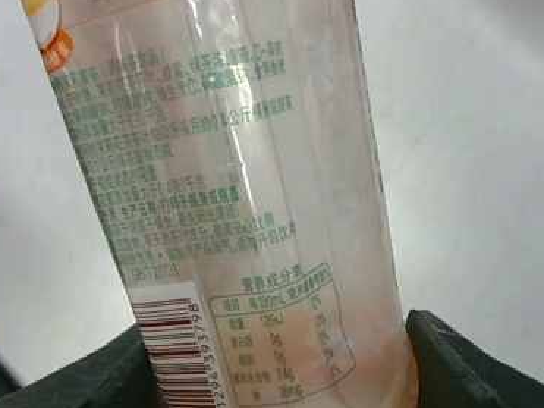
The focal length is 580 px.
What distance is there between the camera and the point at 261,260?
9.0 centimetres

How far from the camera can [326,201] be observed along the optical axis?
0.094 metres

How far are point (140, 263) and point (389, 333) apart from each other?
0.047 metres

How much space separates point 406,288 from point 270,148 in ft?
1.034

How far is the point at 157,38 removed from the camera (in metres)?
0.084

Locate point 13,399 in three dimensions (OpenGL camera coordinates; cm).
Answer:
(-3.8, -2.9, -8.5)

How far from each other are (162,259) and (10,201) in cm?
37.8

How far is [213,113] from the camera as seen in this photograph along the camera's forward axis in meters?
0.086

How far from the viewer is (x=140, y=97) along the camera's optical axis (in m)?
0.086

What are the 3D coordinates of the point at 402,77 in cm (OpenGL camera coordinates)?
(9.2, 8.9, -40.7)

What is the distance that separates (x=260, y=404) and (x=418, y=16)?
14.72 inches

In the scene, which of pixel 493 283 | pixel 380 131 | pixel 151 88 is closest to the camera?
pixel 151 88

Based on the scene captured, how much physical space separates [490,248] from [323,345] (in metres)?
0.317

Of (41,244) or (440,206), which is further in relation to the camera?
(41,244)

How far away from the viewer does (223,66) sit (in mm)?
85

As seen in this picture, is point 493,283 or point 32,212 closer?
point 493,283

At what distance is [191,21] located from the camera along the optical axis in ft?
0.275

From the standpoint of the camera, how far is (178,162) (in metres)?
0.087

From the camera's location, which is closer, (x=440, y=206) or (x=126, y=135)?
(x=126, y=135)

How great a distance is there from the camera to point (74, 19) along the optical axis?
8.7cm

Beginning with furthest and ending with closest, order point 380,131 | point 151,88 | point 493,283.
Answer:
point 380,131
point 493,283
point 151,88

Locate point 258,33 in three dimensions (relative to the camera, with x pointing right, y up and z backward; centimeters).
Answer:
(-0.2, 2.5, -8.7)
